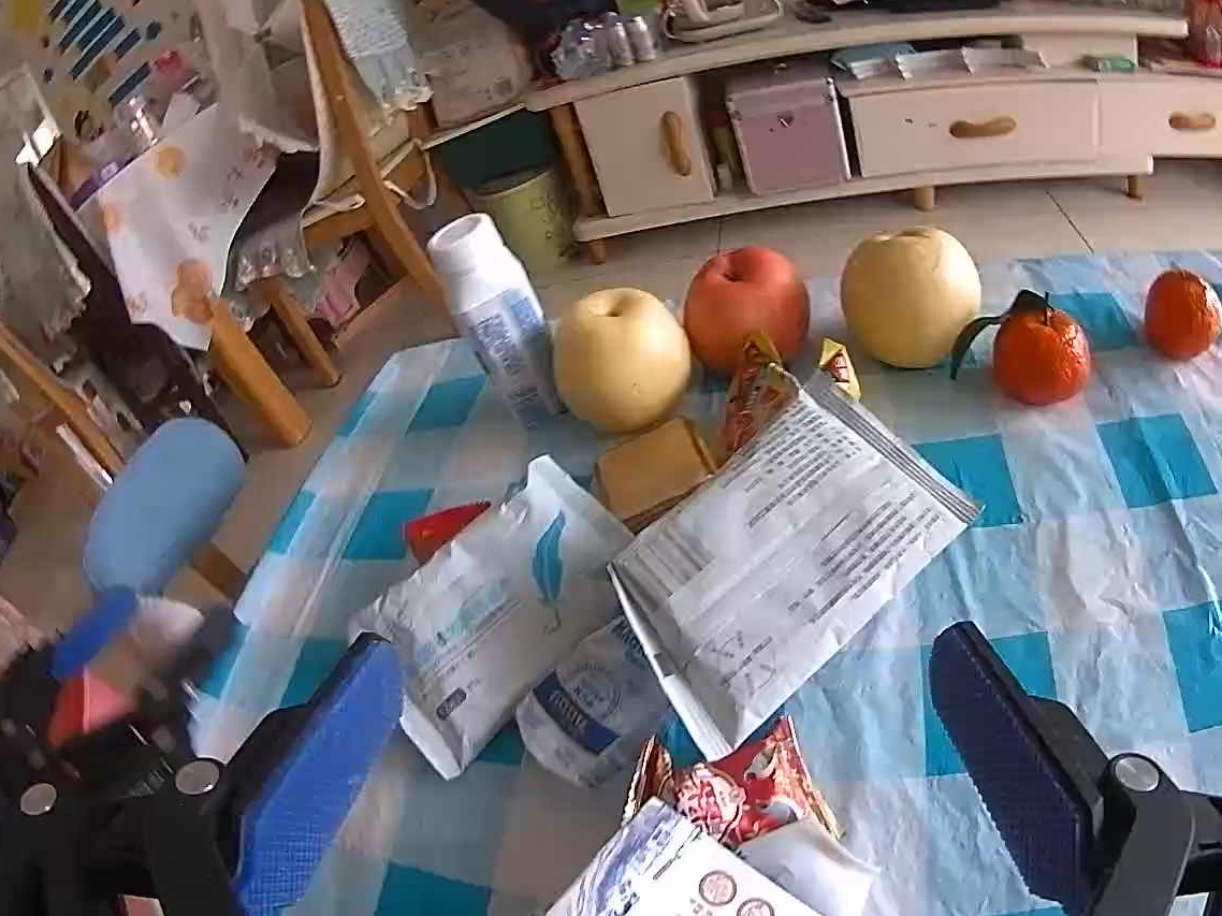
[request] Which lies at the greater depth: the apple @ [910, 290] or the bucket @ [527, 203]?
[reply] The bucket is further away.
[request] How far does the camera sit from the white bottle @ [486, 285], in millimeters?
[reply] 348 millimeters.
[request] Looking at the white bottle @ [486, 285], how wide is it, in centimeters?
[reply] Maybe 4.6 centimeters.
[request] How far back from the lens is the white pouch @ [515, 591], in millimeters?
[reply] Maybe 290 millimeters.
